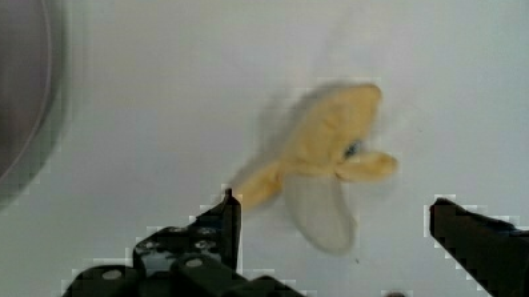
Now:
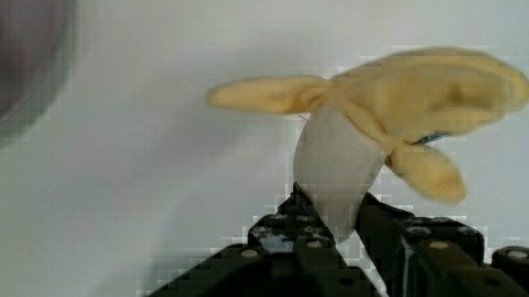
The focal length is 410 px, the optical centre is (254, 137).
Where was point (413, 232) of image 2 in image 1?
on the gripper
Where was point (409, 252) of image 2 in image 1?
on the gripper
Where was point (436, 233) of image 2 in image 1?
on the gripper
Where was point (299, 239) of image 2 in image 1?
on the gripper
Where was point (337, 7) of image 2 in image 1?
out of view
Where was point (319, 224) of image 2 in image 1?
on the gripper
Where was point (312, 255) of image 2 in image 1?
on the gripper
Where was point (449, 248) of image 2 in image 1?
on the gripper
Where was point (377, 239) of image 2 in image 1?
on the gripper
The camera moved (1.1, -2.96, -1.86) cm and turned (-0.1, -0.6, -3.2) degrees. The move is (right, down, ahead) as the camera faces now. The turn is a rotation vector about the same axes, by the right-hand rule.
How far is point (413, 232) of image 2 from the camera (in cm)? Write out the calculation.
Match in image 1: it moves with the camera, so can't triangulate
Depth by eye: about 12.7 cm
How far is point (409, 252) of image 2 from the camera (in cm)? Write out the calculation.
Match in image 1: it moves with the camera, so can't triangulate
Depth by eye: about 12.7 cm
